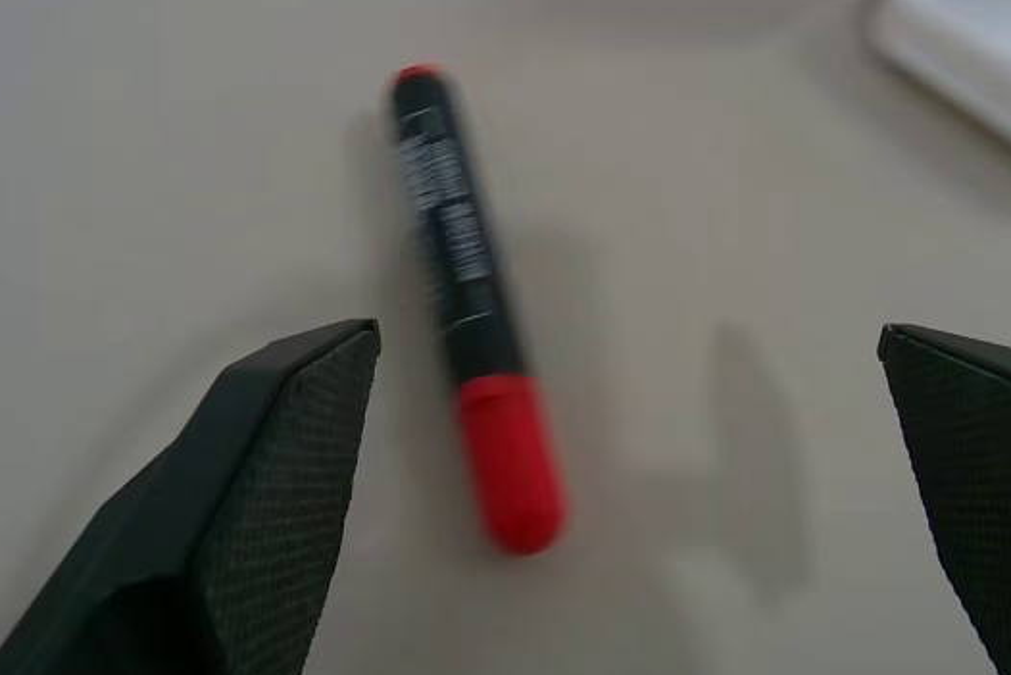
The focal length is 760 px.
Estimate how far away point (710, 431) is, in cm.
15.5
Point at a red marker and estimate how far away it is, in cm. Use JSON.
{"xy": [473, 306], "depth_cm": 15.8}
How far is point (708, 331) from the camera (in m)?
0.167
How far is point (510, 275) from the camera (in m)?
0.179
